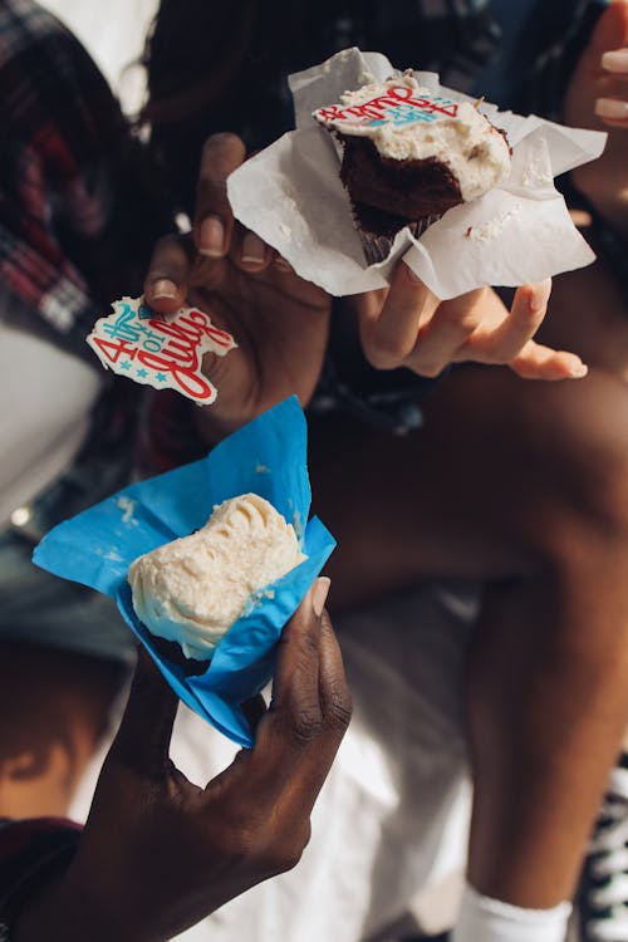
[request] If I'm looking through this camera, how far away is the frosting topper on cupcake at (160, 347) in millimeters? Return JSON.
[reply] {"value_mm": 406}
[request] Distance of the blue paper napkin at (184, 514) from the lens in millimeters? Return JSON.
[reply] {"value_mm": 439}
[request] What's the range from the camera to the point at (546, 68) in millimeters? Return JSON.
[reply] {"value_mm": 495}
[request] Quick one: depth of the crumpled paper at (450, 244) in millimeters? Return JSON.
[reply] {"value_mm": 439}
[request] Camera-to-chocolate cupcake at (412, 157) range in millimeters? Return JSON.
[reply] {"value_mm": 420}
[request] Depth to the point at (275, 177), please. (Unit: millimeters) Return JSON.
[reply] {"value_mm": 431}
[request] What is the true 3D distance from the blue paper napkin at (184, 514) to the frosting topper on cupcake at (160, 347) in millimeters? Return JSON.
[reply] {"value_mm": 71}
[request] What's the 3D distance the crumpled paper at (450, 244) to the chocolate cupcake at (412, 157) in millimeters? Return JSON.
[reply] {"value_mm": 39}
